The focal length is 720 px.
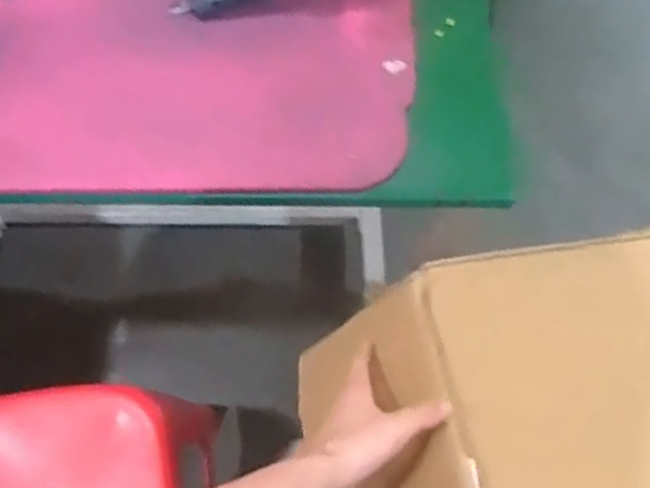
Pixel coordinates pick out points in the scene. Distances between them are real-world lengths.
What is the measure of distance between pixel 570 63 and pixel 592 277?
1.251 metres

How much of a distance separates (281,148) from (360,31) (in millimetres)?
141

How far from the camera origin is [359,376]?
0.599 m

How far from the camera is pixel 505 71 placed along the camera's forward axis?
1.785 m

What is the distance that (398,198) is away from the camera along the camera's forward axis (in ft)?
2.224

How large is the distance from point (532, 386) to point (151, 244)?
0.904 meters

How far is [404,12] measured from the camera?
733 millimetres

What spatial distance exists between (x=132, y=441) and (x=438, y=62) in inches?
22.72

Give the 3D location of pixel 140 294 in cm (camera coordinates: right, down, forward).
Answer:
(-36.3, 9.9, 140.8)

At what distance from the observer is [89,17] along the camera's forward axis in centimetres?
71.6

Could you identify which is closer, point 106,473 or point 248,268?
point 106,473

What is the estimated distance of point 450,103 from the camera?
71.8 cm

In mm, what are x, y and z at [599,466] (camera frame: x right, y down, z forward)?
(244, 198, 662)

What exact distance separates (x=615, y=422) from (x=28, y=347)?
1079mm

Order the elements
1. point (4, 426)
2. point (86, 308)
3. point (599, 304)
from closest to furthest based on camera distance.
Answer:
point (599, 304) < point (4, 426) < point (86, 308)

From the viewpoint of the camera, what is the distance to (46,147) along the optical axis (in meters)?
0.705

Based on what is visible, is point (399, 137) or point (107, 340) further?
point (107, 340)

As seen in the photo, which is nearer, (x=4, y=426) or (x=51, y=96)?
(x=51, y=96)

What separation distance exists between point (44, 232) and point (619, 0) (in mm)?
1413

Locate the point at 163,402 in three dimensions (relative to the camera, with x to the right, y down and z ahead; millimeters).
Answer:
(-279, 272, 1241)

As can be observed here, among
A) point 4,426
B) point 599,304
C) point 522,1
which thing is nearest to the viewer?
point 599,304

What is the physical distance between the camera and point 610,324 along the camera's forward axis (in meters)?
0.683

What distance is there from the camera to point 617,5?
1746 millimetres
